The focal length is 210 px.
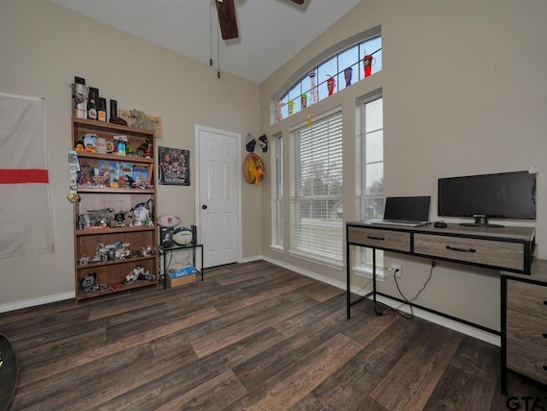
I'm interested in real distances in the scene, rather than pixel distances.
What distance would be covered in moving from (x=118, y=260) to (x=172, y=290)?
70cm

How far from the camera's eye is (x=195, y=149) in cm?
324

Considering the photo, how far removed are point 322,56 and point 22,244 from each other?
4.10 metres

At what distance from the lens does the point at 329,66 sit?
288 cm

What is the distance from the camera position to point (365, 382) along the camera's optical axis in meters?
1.25

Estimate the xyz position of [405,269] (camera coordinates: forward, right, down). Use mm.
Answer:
(2024, 1263, 609)

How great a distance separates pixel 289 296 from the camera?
2.37 metres

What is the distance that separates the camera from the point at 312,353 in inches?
58.9

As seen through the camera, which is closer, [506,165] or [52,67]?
[506,165]

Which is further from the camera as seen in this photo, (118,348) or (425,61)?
(425,61)

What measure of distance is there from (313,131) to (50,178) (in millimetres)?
3156

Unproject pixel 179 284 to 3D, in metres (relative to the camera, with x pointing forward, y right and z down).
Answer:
(2.76, -1.22, 1.03)

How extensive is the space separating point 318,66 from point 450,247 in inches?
113

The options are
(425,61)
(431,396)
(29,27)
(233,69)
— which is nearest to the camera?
(431,396)

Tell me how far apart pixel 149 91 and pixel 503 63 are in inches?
144

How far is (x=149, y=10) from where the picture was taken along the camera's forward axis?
2.44 meters

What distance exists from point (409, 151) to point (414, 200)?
470 mm

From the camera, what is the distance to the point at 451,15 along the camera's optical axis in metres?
1.71

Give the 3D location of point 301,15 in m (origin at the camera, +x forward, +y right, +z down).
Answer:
(2.52, 0.33, -2.25)

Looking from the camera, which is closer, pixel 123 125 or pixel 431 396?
pixel 431 396

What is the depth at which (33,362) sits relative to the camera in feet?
4.74

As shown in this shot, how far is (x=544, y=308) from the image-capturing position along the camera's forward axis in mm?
1019

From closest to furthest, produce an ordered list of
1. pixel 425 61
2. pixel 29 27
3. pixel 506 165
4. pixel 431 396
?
pixel 431 396 < pixel 506 165 < pixel 425 61 < pixel 29 27
